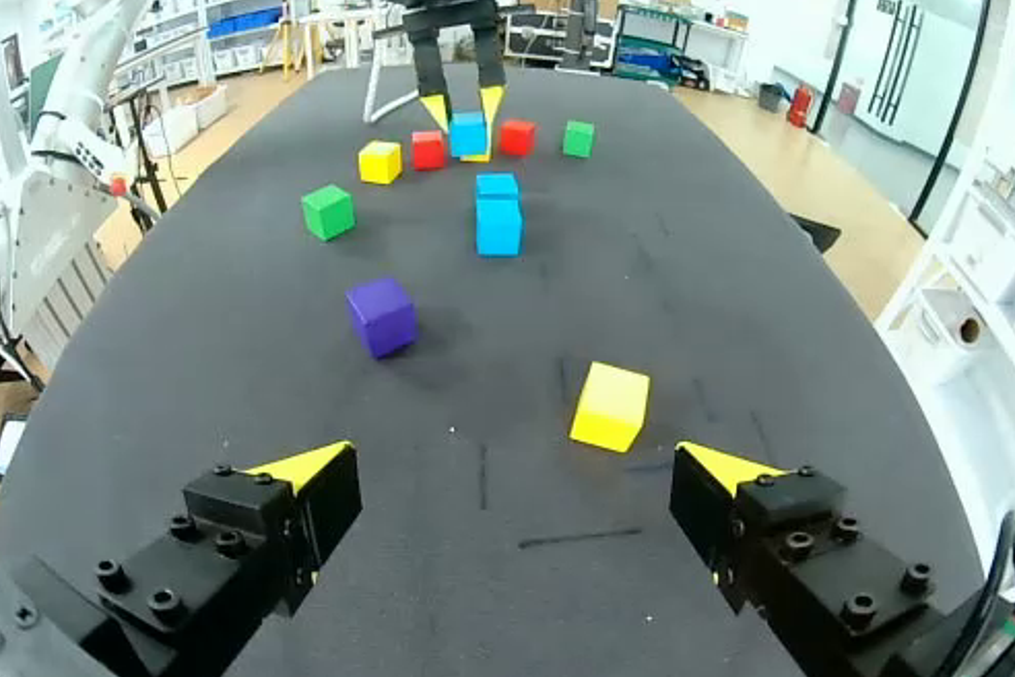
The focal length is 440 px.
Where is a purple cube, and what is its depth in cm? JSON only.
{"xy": [382, 310], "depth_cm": 22.3}
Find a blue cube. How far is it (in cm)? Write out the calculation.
Position in the image: (498, 213)
Endpoints: (500, 199), (500, 254)
Span in the image = 254 - 199 = 55 px
Real span ≈ 4.1 cm
Distance = focal length · real span / span in the image = 440 · 4.1 / 55 = 32.8 cm
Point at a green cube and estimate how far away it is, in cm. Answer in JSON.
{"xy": [326, 209], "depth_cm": 29.7}
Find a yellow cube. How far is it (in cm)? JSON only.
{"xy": [611, 405], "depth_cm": 19.4}
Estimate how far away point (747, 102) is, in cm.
389.7
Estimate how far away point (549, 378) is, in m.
0.241
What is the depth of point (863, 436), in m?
0.219
